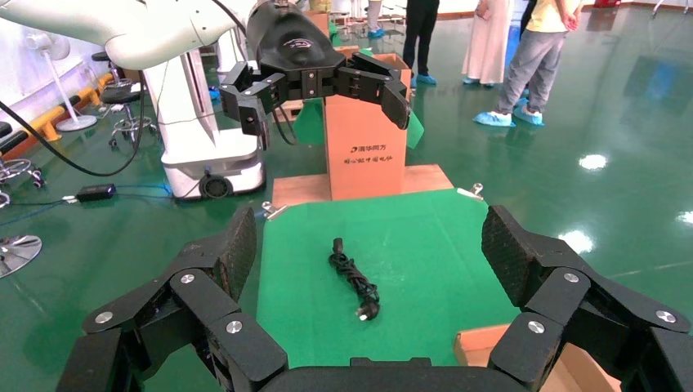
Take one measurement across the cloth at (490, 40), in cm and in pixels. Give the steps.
Actual size: about 37.1 cm
Endpoints: (470, 38), (507, 43)
Size in the image = sqrt((507 - 470)^2 + (43 - 38)^2) = 37 px
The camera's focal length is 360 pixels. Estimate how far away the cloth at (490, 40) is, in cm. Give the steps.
Distance = focal length * actual size / size in the image = 360 * 37.1 / 37 = 361.0 cm
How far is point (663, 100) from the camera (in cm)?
339.7
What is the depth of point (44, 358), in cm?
144.8
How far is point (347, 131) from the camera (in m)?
1.74
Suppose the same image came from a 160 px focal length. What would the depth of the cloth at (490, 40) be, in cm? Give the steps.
Distance = focal length * actual size / size in the image = 160 * 37.1 / 37 = 160.4 cm
